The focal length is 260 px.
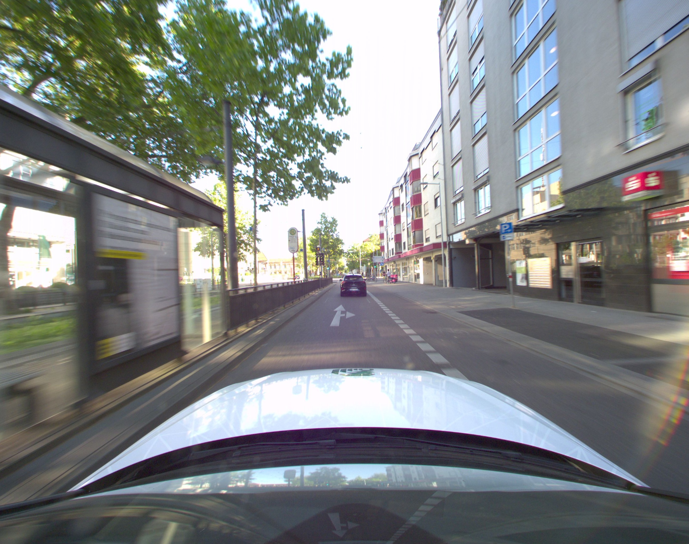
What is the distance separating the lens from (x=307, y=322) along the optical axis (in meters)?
7.80

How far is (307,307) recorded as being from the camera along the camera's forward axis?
1109 cm

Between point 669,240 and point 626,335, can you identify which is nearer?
point 626,335

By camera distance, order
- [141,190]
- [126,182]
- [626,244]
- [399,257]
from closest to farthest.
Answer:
[126,182], [141,190], [626,244], [399,257]

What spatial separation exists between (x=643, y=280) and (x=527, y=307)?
2994 millimetres

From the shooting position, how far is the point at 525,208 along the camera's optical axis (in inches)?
518

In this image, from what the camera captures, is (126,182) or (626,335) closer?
(126,182)

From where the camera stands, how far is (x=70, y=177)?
2.46 m

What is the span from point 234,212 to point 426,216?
23.0m

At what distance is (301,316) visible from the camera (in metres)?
8.78

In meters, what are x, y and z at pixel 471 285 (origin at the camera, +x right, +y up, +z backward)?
(10.07, -1.19, -21.22)

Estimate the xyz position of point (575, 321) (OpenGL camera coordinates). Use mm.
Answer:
(5993, -1328, -6821)

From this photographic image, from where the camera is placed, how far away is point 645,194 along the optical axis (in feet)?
23.0

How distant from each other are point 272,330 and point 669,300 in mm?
11779

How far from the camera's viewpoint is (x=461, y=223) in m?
18.8

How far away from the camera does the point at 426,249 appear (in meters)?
24.0

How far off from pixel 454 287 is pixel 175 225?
19.5 meters

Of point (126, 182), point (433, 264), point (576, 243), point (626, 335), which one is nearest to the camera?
point (126, 182)

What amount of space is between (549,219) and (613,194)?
85.6 inches

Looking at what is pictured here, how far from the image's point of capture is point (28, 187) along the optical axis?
3510mm

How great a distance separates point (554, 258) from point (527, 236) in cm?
177

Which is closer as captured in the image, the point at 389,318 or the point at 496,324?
the point at 496,324

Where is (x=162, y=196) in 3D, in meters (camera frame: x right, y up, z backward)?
(-2.64, 1.03, -3.64)
